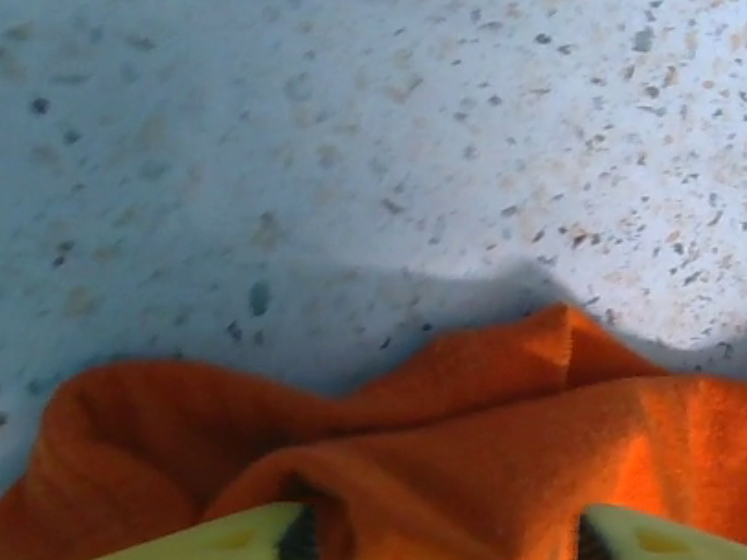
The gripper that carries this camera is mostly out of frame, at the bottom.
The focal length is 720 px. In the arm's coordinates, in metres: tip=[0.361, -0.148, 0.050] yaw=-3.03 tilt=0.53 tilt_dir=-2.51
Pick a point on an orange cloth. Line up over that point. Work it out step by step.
Orange cloth: pixel (452, 472)
Where the gripper would land: (383, 472)
Gap right in the picture: about 0.012 m
Gap up in the picture: about -0.002 m
Picture right, in the arm's axes = (cos(yaw), sin(yaw)) = (cos(-3.03), sin(-3.03)) = (-0.994, -0.111)
Picture up, in the arm's axes = (-sin(yaw), cos(yaw)) = (0.111, -0.994)
Move = gap right * picture right + gap up * picture up = 0.012 * (-0.994, -0.111) + (-0.002) * (0.111, -0.994) = (-0.012, 0.001) m
Target = tip + move = (0.361, -0.148) + (-0.012, 0.001) = (0.349, -0.147) m
Distance to move = sqrt((-0.012)^2 + 0.001^2) = 0.012 m
Lined up before moving (within 0.02 m)? 0.012 < 0.02, so yes
